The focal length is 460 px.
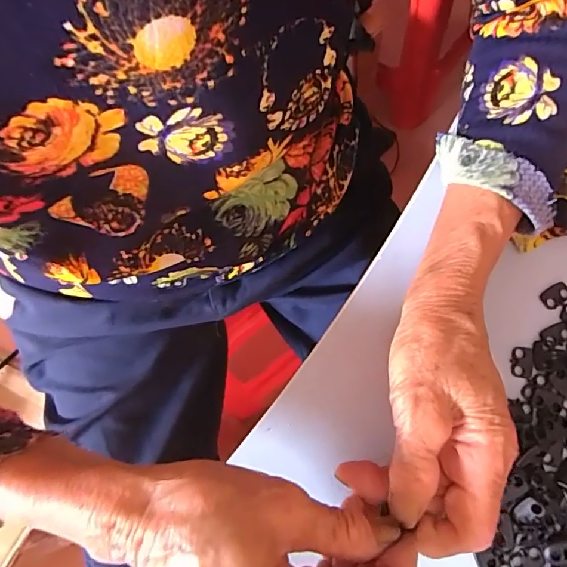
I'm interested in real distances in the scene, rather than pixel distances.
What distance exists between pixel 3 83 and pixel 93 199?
113mm

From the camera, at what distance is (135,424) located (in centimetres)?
43.2

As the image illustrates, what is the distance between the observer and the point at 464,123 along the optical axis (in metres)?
0.267

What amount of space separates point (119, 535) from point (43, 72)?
0.193 meters

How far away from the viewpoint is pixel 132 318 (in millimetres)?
419

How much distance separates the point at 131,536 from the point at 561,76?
0.994ft

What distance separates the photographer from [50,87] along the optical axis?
0.213 m

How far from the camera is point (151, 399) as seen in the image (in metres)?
0.441

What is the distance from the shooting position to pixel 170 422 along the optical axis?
17.55 inches

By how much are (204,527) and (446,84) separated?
1043 mm

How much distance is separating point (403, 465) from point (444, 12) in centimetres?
89.5

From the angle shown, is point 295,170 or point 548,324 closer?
point 548,324

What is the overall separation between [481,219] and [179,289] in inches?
10.26

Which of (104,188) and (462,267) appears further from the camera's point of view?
(104,188)

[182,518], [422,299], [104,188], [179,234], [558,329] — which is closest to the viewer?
[182,518]

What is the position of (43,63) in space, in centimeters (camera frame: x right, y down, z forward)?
(-9.8, -9.0, 20.1)

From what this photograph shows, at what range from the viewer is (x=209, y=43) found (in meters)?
0.219

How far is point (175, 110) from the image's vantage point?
0.804 feet

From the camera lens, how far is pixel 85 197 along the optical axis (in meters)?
0.310

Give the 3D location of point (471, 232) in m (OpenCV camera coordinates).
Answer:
(0.100, -0.027, 0.237)

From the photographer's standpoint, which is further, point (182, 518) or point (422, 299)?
point (422, 299)

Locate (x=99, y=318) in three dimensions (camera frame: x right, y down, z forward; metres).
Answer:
(-0.157, 0.031, 0.411)

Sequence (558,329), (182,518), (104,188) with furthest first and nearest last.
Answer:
(104,188) → (558,329) → (182,518)
